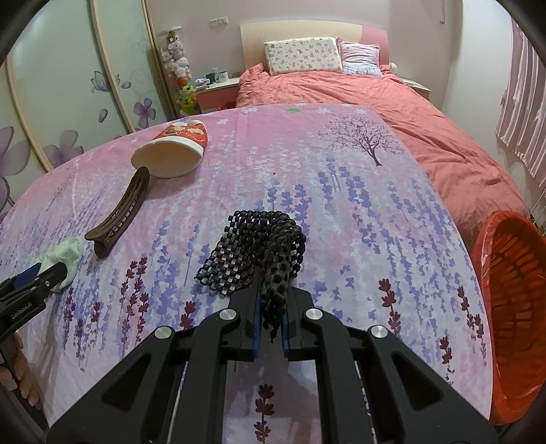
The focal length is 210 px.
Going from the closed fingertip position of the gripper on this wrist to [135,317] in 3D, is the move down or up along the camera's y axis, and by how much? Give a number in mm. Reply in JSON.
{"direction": "down", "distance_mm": 32}

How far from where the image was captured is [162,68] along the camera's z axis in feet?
4.911

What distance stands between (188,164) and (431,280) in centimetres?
24.1

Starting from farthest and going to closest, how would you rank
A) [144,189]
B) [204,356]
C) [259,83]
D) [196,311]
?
1. [259,83]
2. [144,189]
3. [196,311]
4. [204,356]

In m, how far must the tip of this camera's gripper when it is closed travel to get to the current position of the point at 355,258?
0.056

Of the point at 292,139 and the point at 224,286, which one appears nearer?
the point at 224,286

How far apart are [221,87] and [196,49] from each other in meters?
0.608

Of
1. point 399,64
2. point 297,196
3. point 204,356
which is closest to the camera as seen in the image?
point 204,356

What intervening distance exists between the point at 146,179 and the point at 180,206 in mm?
63

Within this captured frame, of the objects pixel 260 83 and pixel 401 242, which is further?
pixel 260 83

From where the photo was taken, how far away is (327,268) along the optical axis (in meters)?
0.132

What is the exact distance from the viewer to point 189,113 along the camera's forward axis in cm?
184.4

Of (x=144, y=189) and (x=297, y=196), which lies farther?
(x=144, y=189)

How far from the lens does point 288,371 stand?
9.3 cm

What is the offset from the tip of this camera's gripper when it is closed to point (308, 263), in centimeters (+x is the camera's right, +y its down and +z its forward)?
(2.2, -0.9, 0.6)

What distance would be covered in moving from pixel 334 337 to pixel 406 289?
0.282 feet

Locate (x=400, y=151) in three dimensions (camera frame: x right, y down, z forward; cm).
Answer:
(15.4, -8.5, 21.2)

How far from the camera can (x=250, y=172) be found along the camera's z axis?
20.3cm

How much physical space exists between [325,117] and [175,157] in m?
0.214

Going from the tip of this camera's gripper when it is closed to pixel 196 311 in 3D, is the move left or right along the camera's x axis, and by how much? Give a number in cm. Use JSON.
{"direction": "left", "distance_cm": 5.0}

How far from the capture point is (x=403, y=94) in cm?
113.4

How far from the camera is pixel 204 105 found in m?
1.690

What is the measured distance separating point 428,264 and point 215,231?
16.5cm

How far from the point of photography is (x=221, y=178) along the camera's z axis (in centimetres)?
20.1

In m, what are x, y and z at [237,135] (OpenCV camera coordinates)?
(-0.047, -0.114, 0.258)

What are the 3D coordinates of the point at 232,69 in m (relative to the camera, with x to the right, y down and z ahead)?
(-0.405, -1.517, 1.674)

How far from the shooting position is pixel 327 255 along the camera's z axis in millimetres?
138
